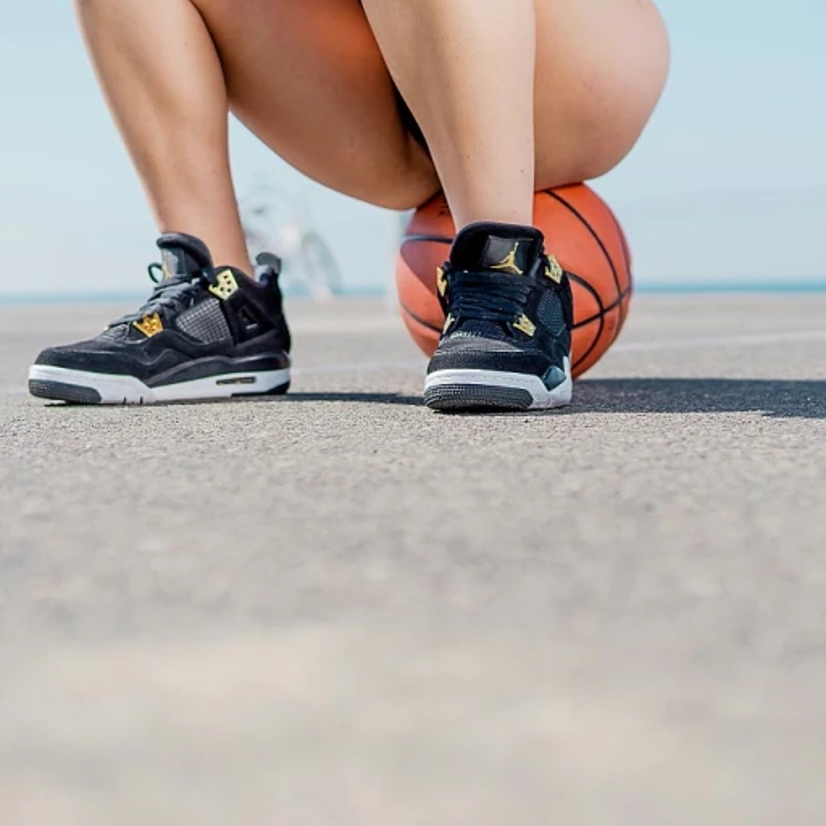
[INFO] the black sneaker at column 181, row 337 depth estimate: 2.0 m
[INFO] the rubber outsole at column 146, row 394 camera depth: 1.9 m
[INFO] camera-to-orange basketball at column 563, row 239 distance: 2.0 m
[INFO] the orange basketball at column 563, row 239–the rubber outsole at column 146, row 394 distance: 0.5 m
